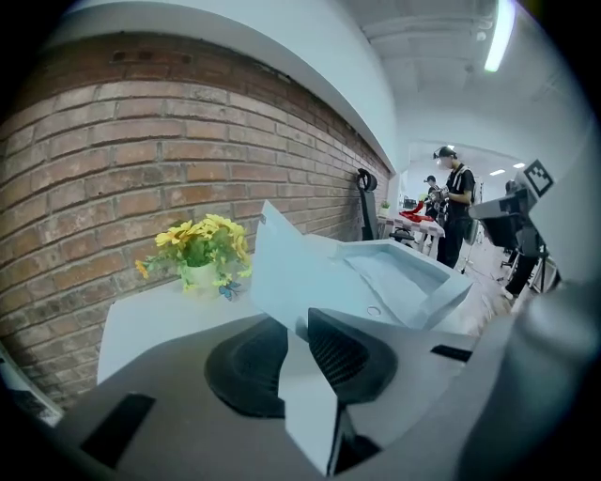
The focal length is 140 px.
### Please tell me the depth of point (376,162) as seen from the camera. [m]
About 1.393 metres.

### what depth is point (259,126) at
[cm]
Looks like 38.0 centimetres.

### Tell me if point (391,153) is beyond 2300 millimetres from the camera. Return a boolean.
False

